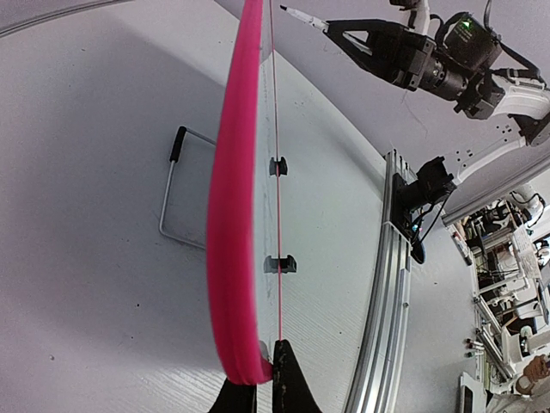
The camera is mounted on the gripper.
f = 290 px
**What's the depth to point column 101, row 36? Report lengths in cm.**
37.1 centimetres

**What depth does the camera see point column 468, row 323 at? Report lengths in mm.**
670 millimetres

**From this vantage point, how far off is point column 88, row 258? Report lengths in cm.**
23.9 centimetres

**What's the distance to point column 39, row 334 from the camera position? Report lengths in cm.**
17.9 centimetres

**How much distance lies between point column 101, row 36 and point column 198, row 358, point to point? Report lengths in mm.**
481 millimetres

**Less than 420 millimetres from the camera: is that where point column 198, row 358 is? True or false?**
true

